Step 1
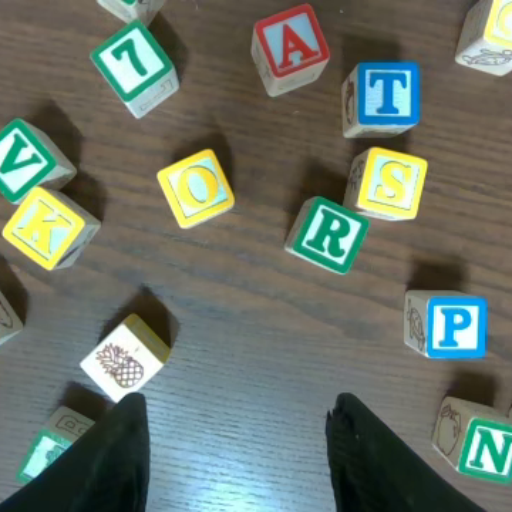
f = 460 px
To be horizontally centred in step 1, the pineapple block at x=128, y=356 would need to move right.
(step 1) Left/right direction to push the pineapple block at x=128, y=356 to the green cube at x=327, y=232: right.
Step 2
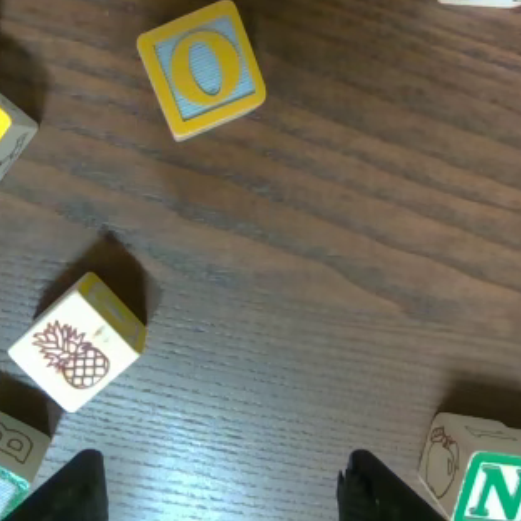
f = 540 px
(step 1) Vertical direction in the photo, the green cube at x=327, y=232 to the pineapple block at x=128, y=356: down.
